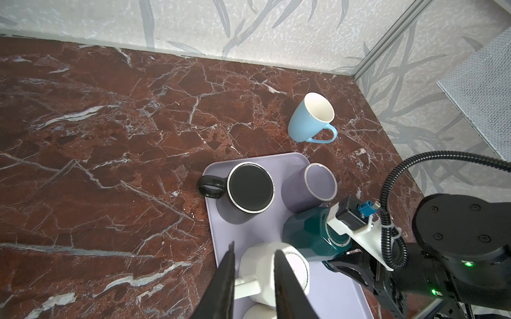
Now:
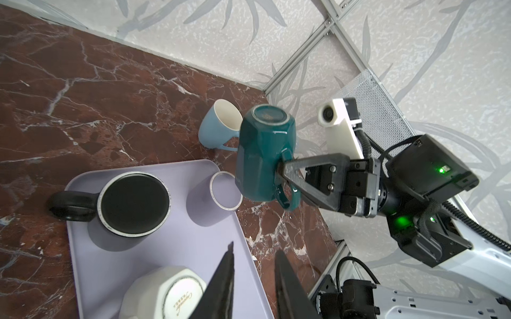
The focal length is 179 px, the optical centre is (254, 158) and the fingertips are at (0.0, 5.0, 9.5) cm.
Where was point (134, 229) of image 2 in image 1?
[251, 207]
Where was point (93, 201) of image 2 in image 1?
[224, 183]
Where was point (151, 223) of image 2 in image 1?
[262, 204]
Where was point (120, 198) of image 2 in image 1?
[241, 182]
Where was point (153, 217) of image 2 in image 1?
[263, 199]
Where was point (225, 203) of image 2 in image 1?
[319, 193]
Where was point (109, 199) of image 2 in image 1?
[233, 182]
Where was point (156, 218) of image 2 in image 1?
[265, 200]
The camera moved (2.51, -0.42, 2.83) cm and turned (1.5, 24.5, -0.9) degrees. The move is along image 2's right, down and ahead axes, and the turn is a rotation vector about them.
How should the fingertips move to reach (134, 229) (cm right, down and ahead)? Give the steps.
Same point in image 1: (251, 207)
Lens distortion: small
With the camera's turn undone = (251, 207) rotated by (-1.5, -24.5, 0.9) degrees = (167, 217)
Shift in x = 167 - 134 = 33 px
Pixels from centre = 167 - 254 = -87 px
Depth = (focal length * move right - pixels from centre * move ahead) / shift = (179 * 2.51 - (-87) * 2.83) / 33 = (449.29 - (-246.21)) / 33 = 695.5 / 33 = 21.1 cm
Right of the camera: about -14.2 cm
Down from the camera: about 7.8 cm
From the fingertips = (right, down, depth) - fingertips = (-14.2, 7.8, 21.1) - (0.0, 5.0, 9.5) = (-14.2, 2.8, 11.6) cm
Between the fingers? no
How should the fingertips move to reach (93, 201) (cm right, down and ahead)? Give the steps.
Same point in image 1: (224, 183)
Lens distortion: small
With the camera's turn undone = (224, 183) rotated by (-1.5, -24.5, 0.9) degrees = (132, 192)
Shift in x = 132 - 93 = 39 px
Pixels from centre = 132 - 254 = -122 px
Depth = (focal length * move right - pixels from centre * move ahead) / shift = (179 * 2.51 - (-122) * 2.83) / 39 = (449.29 - (-345.26)) / 39 = 794.55 / 39 = 20.4 cm
Right of the camera: about -18.4 cm
Down from the camera: about 4.6 cm
From the fingertips = (right, down, depth) - fingertips = (-18.4, 4.6, 20.4) - (0.0, 5.0, 9.5) = (-18.4, -0.4, 10.9) cm
Between the fingers? no
